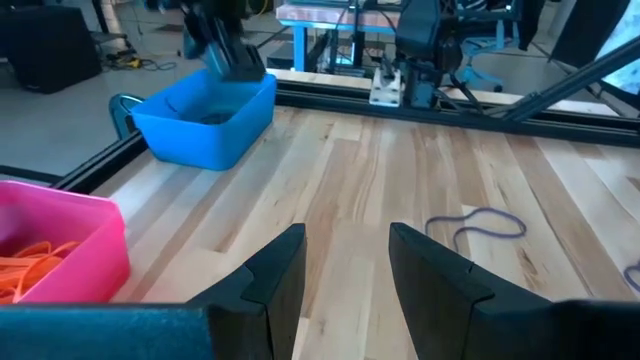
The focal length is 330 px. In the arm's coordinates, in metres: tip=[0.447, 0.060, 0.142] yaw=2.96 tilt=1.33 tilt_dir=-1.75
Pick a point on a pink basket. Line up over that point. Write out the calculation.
Pink basket: pixel (50, 215)
Where the gripper would land: below the image
Gap right in the image ≈ -0.239 m
Gap up in the image ≈ 0.127 m
Image right, in the arm's axes = (cos(yaw), sin(yaw)) = (cos(2.96), sin(2.96)) = (-0.984, 0.181)
Image up, in the arm's axes = (-sin(yaw), cos(yaw)) = (-0.181, -0.984)
Move = gap right × image right + gap up × image up = -0.239 × (-0.984, 0.181) + 0.127 × (-0.181, -0.984) = (0.212, -0.168) m
New position = tip + move = (0.447, 0.060) + (0.212, -0.168) = (0.659, -0.108) m
Distance to move = √(0.212² + (-0.168)²) = 0.270 m
Lined up before moving (within 0.02 m)? 0.270 ≥ 0.02, so no
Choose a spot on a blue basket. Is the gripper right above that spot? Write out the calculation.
Blue basket: pixel (194, 138)
Where the gripper would land: below the image
Gap right in the image ≈ -0.158 m
Gap up in the image ≈ 0.256 m
Image right, in the arm's axes = (cos(yaw), sin(yaw)) = (cos(2.96), sin(2.96)) = (-0.984, 0.181)
Image up, in the arm's axes = (-sin(yaw), cos(yaw)) = (-0.181, -0.984)
Move = gap right × image right + gap up × image up = -0.158 × (-0.984, 0.181) + 0.256 × (-0.181, -0.984) = (0.109, -0.281) m
New position = tip + move = (0.447, 0.060) + (0.109, -0.281) = (0.556, -0.221) m
Distance to move = √(0.109² + (-0.281)²) = 0.301 m
Lined up (within 0.02 m)? 0.301 ≥ 0.02, so no
